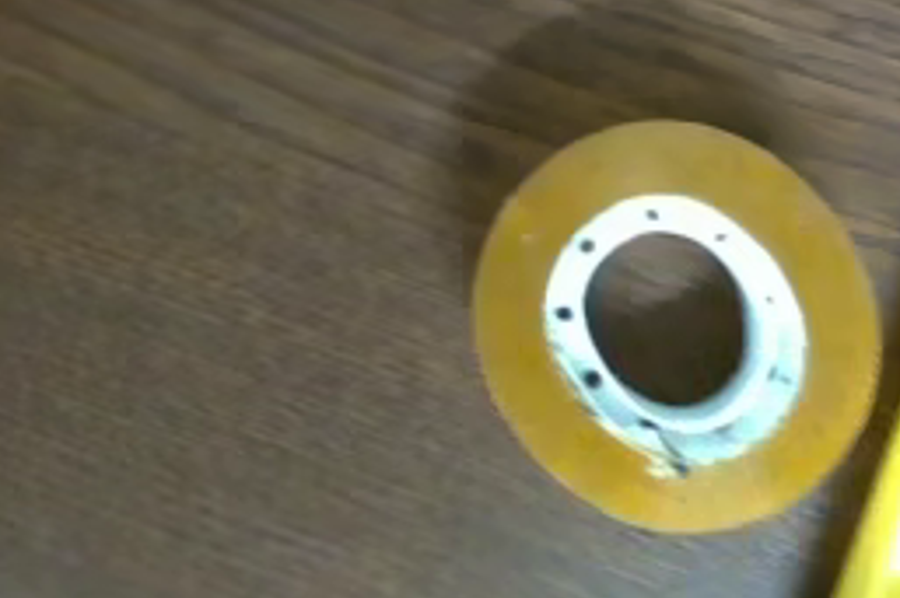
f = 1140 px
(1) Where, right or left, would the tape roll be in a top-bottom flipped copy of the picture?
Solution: right
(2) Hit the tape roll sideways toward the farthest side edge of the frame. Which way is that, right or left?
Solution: left
